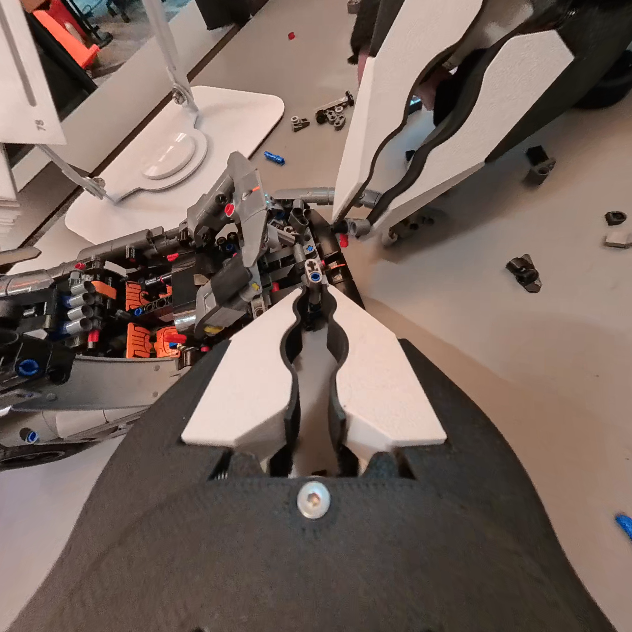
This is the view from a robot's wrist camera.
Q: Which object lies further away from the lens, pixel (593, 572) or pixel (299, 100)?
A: Pixel (299, 100)
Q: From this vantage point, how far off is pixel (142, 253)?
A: ~7.0 in
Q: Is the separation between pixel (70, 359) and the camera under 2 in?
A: No
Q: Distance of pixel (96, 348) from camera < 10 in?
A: Yes
